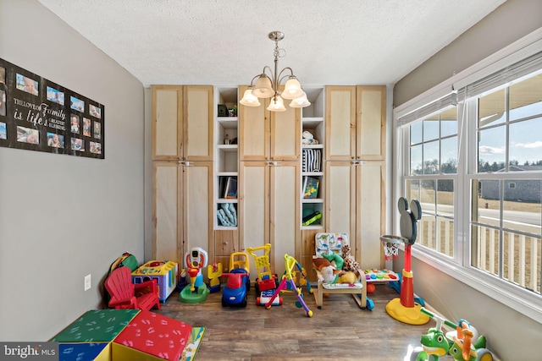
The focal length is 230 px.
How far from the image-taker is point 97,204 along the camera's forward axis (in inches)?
80.3

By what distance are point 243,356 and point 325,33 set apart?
251cm

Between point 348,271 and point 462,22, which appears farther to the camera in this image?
point 348,271

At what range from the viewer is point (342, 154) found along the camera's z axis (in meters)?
2.77

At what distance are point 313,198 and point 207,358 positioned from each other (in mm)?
1917

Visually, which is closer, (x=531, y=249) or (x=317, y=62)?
(x=531, y=249)

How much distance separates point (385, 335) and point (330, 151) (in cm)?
186

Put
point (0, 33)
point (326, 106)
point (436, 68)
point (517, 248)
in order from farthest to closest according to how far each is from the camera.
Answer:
point (326, 106), point (436, 68), point (517, 248), point (0, 33)

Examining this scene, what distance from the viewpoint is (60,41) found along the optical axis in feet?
5.49

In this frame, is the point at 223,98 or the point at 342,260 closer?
the point at 342,260

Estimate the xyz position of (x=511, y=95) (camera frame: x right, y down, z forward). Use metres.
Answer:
(1.65, -0.59, 1.58)

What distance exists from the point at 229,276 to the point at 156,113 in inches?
81.4

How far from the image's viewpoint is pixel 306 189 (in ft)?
9.37

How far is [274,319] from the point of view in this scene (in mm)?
2096

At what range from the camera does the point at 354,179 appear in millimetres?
2779

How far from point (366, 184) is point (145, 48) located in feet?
8.83

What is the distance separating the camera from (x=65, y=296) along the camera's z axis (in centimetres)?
171

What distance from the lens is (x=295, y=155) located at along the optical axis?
9.07 ft

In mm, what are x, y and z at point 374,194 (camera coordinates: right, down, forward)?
(1263, 175, 2793)

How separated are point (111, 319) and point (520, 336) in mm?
2829

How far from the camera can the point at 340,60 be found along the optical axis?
2219 millimetres

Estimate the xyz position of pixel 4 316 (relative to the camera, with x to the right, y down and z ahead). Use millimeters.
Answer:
(-1523, 780, 1312)

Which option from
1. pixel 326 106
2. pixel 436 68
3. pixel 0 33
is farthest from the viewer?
pixel 326 106
